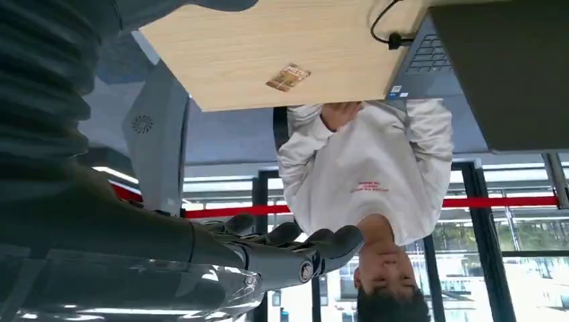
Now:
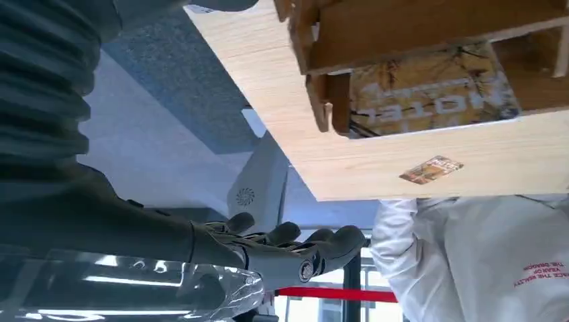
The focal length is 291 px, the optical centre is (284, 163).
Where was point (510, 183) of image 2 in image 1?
[348, 90]
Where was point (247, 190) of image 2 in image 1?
[144, 118]
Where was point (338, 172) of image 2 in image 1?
[214, 79]
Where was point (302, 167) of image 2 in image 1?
[183, 74]
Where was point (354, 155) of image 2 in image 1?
[224, 61]
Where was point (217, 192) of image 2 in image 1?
[113, 128]
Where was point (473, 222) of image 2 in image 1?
[338, 133]
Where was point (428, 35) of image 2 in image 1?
out of view
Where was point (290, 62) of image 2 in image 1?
out of view
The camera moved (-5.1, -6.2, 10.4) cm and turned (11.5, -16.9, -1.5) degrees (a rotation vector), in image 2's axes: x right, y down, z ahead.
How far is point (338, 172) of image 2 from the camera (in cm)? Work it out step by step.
Match in image 1: (214, 79)
Lens distortion: small
With the camera's turn undone = (214, 79) rotated by (-11.5, 16.9, 1.5) degrees = (304, 141)
Disparity in x = 304 − 338 = -34 px
Pixels from centre = 304 − 284 = 20 px
Depth = (focal length × move right − pixels from centre × move ahead) ÷ disparity = (291 × (-5.1) − 20 × 10.4) ÷ (-34) = (-1484.1 − 208) ÷ (-34) = -1692.1 ÷ (-34) = 49.8 cm
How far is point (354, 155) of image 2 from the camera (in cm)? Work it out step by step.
Match in image 1: (224, 61)
Lens distortion: small
With the camera's turn undone = (224, 61) rotated by (-11.5, 16.9, 1.5) degrees = (314, 124)
Disparity in x = 314 − 354 = -40 px
Pixels from centre = 314 − 284 = 30 px
Depth = (focal length × move right − pixels from centre × move ahead) ÷ disparity = (291 × (-5.1) − 30 × 10.4) ÷ (-40) = (-1484.1 − 312) ÷ (-40) = -1796.1 ÷ (-40) = 44.9 cm
